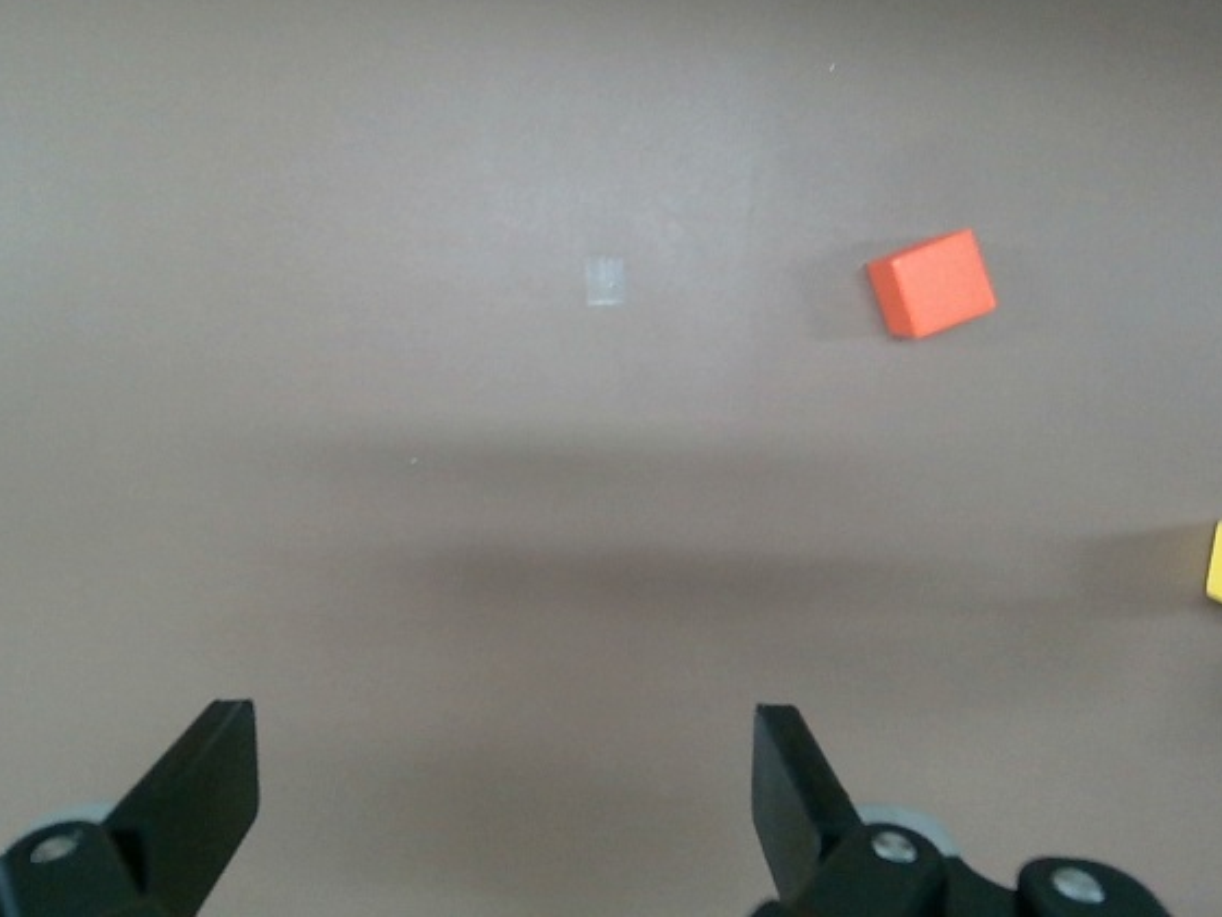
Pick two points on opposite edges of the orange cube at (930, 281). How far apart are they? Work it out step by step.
Real size ≈ 5.1 cm
Edges: (918, 245), (947, 328)
Size in the image = √((947 − 918)² + (328 − 245)²) = 88 px
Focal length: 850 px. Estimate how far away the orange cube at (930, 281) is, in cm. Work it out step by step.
Depth = focal length × real size / size in the image = 850 × 5.1 / 88 = 49.3 cm
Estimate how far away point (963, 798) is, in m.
0.573
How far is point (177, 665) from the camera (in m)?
0.590
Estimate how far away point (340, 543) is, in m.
0.573
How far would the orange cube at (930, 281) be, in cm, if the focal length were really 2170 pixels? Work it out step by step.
Depth = focal length × real size / size in the image = 2170 × 5.1 / 88 = 125.8 cm
